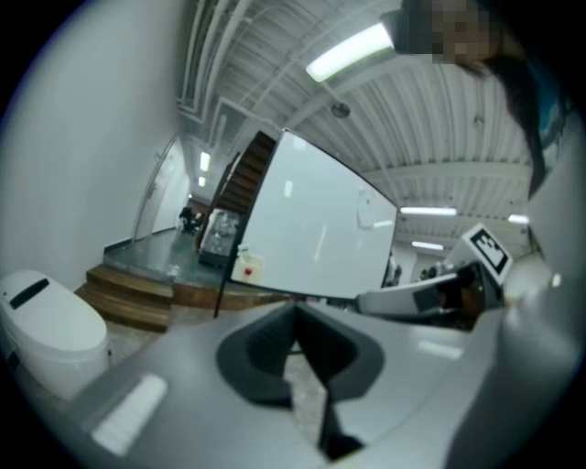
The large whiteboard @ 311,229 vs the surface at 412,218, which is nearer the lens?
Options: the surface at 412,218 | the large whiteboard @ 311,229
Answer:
the large whiteboard @ 311,229
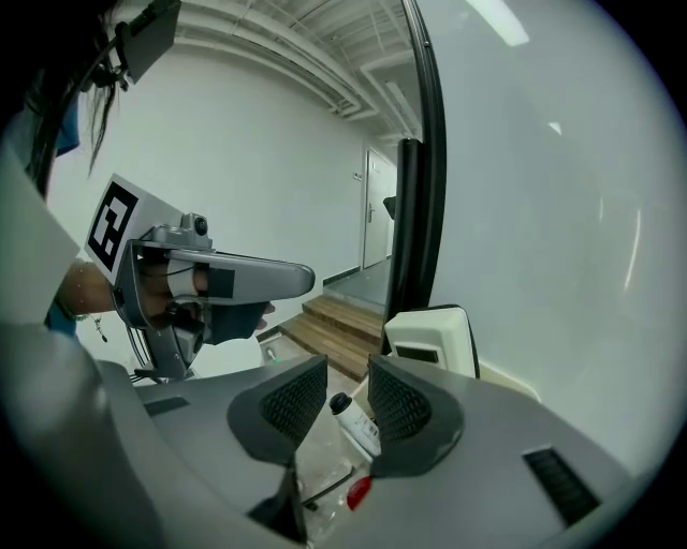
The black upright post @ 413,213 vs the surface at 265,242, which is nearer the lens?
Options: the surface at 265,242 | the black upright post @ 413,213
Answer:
the black upright post @ 413,213
